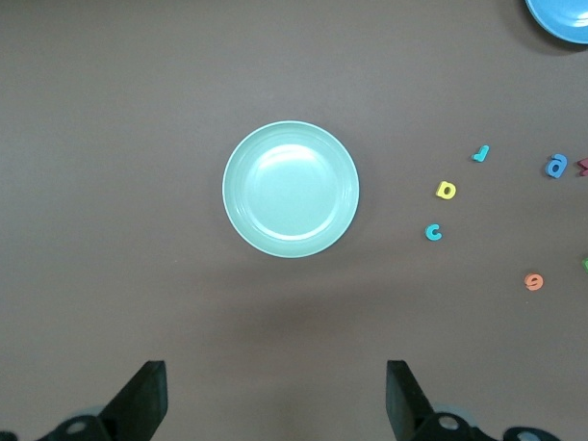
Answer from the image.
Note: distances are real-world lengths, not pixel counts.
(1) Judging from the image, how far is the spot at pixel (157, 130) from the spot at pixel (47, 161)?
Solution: 175 mm
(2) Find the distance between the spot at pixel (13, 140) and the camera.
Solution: 564 mm
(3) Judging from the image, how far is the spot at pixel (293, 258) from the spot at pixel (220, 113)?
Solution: 243 mm
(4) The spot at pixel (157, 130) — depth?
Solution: 558 mm
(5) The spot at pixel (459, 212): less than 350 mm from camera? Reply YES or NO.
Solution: NO
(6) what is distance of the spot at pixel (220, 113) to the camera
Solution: 553 mm
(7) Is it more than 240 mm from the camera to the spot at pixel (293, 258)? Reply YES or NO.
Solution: YES
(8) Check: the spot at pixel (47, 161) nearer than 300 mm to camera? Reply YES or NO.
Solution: NO
